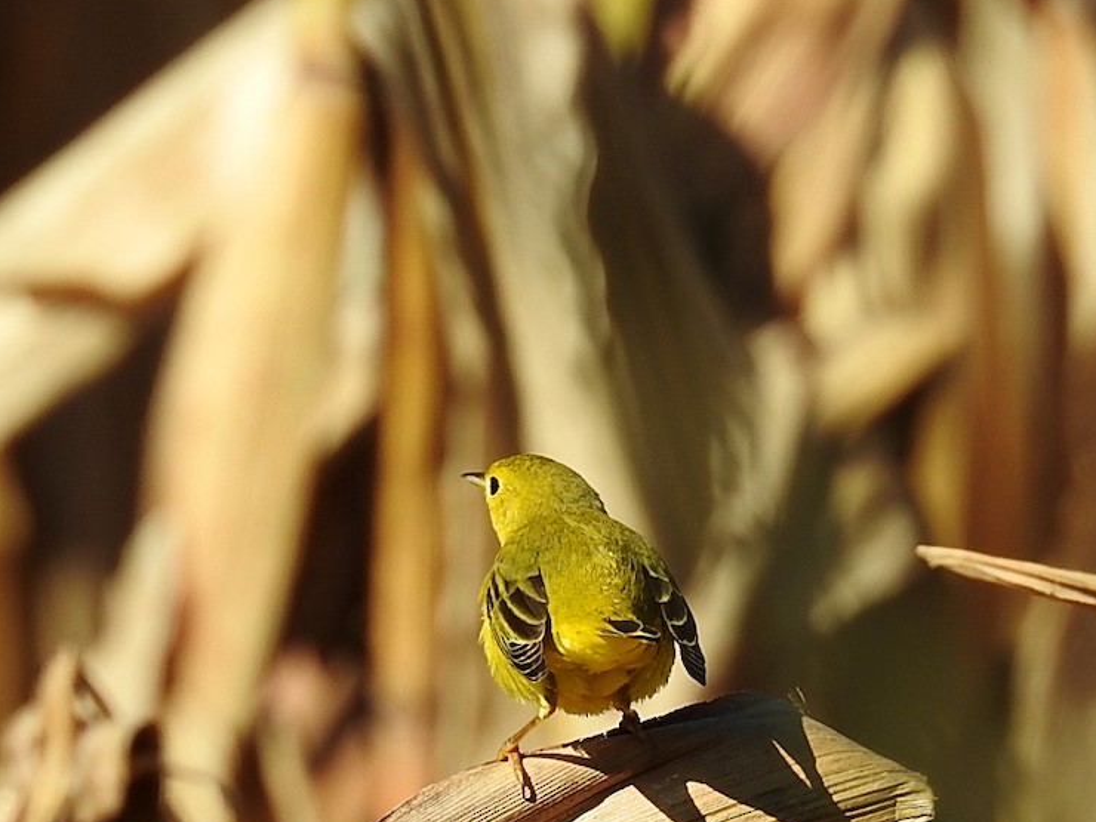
Between the curled dry leaf at [76, 254] and the small yellow bird at [573, 600], the object deeper in the scene is the curled dry leaf.
From the curled dry leaf at [76, 254] to the small yellow bird at [573, 600] it is 40.0 centimetres.
The small yellow bird at [573, 600] measures 6.1 centimetres across.
